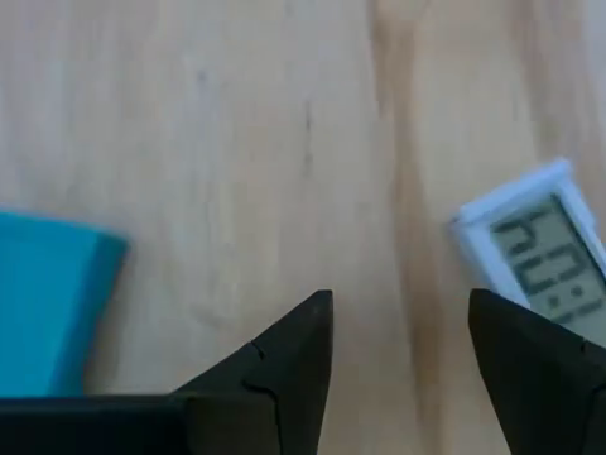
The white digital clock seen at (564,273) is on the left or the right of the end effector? Right.
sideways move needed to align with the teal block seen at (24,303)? 9.3 cm left.
